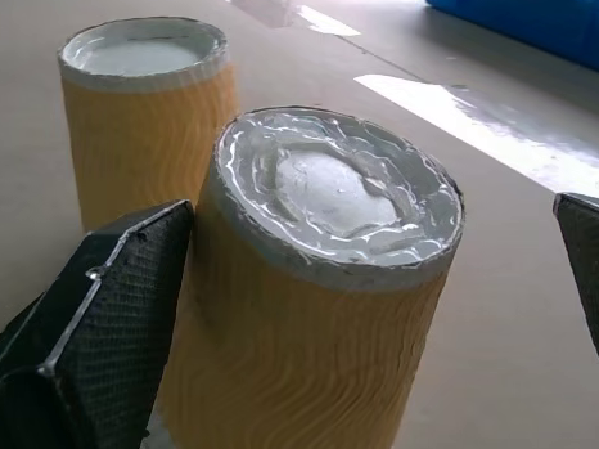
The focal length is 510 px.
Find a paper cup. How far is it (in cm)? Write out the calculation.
Pixel: (148, 86)
Opposite edges: (69, 130), (236, 105)
Size in the image = √((236 − 69)² + (130 − 105)²) = 169 px
Physical size ≈ 5.0 cm
Distance from the camera = focal length × physical size ÷ size in the image = 510 × 5.0 ÷ 169 = 15.1 cm
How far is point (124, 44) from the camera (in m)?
0.155
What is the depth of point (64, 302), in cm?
6.2
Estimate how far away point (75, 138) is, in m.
0.154
